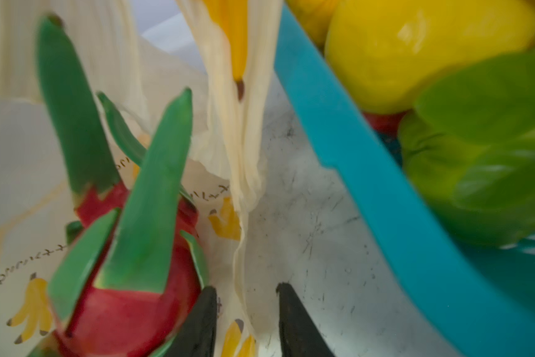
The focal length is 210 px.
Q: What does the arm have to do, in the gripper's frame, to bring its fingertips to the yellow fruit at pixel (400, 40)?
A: Right 58 millimeters, then up 95 millimeters, then forward 27 millimeters
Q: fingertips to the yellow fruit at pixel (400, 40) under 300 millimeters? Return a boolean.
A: True
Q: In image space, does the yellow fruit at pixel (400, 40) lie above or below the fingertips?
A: Above
